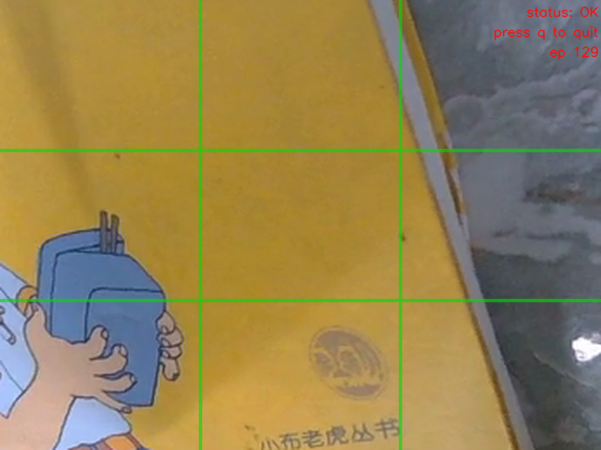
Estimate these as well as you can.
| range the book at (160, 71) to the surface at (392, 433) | 0.051 metres |
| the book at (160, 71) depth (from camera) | 0.073 metres |
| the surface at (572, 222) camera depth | 0.076 metres |
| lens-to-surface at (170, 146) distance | 0.077 metres |
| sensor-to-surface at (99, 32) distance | 0.073 metres |
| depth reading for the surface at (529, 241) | 0.079 metres |
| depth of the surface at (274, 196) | 0.077 metres |
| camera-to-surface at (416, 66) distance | 0.072 metres |
